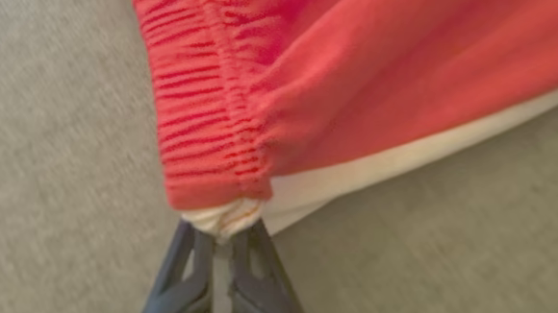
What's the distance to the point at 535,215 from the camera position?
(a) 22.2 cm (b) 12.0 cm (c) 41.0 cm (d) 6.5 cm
(b) 12.0 cm
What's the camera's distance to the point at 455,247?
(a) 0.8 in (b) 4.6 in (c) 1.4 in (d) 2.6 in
(b) 4.6 in
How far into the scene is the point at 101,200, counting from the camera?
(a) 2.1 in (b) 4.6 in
(b) 4.6 in
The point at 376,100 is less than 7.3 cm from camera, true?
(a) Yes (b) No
(b) No
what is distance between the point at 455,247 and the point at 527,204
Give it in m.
0.021 m.
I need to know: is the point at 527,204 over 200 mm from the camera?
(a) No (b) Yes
(a) No
